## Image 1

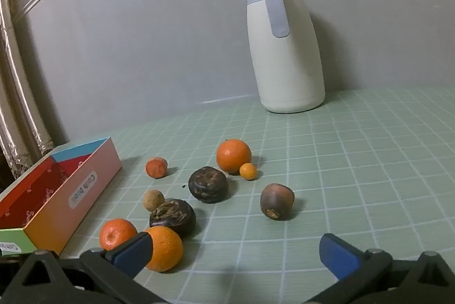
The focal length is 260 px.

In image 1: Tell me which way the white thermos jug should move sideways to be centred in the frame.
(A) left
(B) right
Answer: (A)
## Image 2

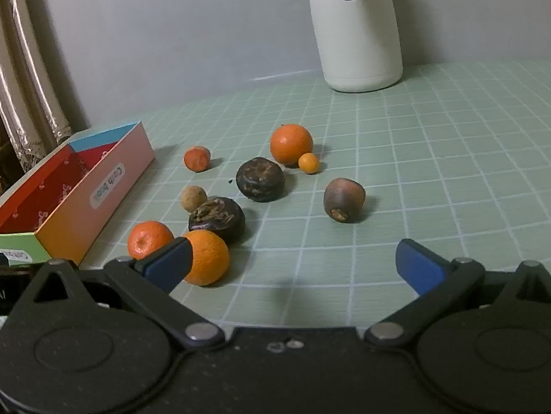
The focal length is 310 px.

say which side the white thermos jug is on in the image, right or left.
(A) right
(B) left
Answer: (A)
